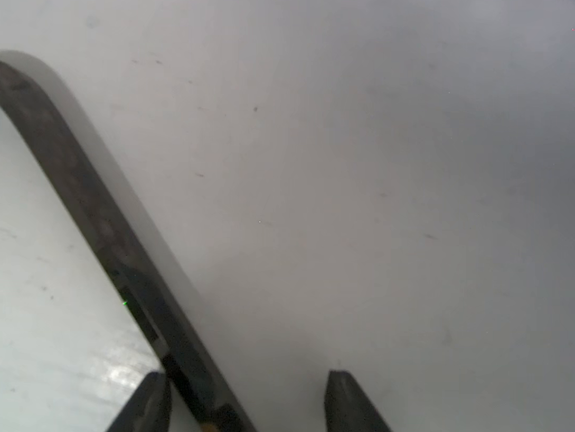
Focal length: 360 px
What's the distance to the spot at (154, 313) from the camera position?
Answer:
8.9 centimeters.
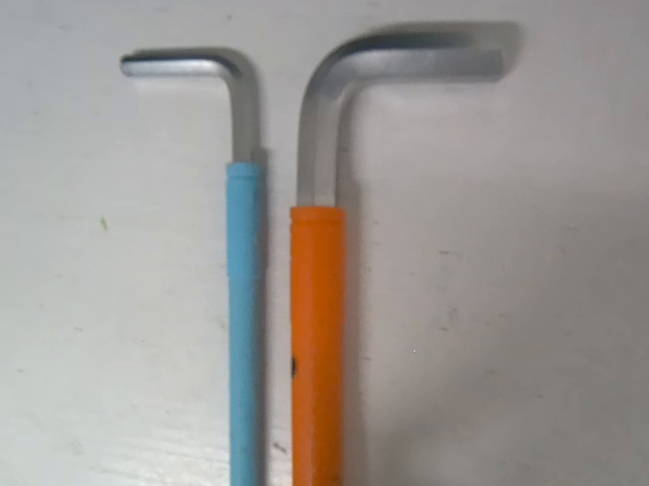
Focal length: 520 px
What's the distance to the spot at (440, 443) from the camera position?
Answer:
11.1 centimeters.
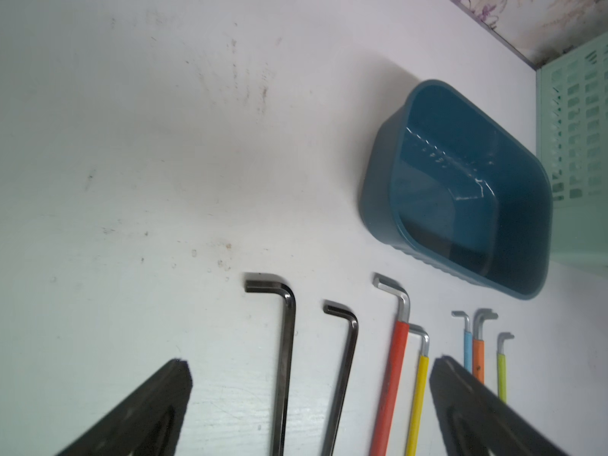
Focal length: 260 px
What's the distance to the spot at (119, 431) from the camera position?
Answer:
6.4 centimeters.
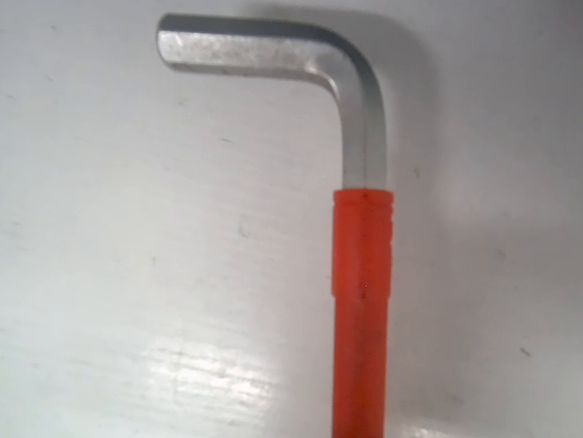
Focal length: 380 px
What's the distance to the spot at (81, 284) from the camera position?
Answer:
12.6 centimeters.
